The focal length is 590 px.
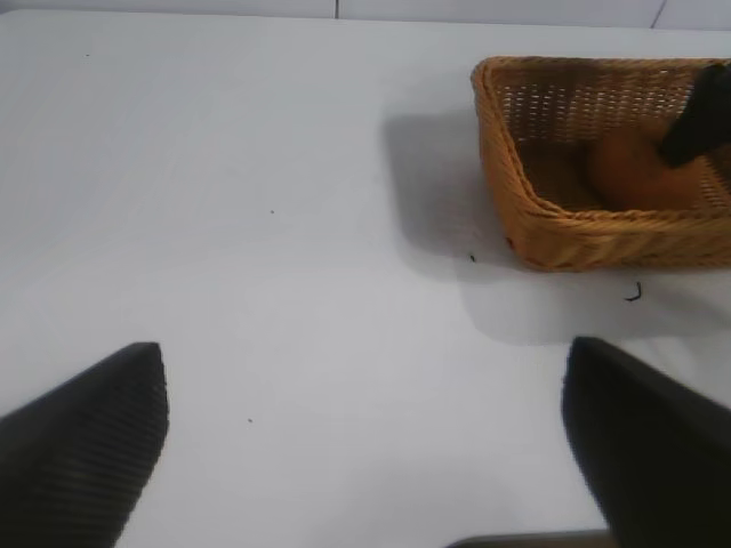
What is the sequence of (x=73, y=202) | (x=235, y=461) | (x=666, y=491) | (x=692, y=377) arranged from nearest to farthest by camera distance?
(x=666, y=491)
(x=235, y=461)
(x=692, y=377)
(x=73, y=202)

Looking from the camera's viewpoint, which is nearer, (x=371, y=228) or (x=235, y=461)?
(x=235, y=461)

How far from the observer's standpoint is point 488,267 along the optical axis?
460 mm

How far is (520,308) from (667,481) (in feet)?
1.167

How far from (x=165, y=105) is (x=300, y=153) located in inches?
5.69

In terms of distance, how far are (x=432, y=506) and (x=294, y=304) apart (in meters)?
0.165

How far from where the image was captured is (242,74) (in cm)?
61.4

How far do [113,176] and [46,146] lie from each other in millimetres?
73

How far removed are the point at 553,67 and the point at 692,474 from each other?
1.563ft

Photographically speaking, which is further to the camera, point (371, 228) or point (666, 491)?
point (371, 228)

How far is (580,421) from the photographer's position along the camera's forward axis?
0.119 m

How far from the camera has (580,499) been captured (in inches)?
13.95

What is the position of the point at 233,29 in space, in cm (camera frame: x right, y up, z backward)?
(-14.6, 25.5, -67.3)

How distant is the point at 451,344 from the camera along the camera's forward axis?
416 mm

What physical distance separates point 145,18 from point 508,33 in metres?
0.412

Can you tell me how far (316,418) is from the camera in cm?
37.7

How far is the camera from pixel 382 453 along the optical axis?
14.36 inches

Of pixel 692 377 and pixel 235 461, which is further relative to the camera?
pixel 692 377

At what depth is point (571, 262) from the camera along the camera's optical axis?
0.430 meters

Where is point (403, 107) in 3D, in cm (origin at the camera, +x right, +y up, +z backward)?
(3.8, 14.9, -59.2)

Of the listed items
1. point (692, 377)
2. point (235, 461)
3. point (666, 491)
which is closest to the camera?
point (666, 491)

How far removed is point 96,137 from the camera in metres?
0.534

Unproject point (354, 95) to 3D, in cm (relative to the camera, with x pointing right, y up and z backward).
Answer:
(-1.1, 16.3, -60.1)
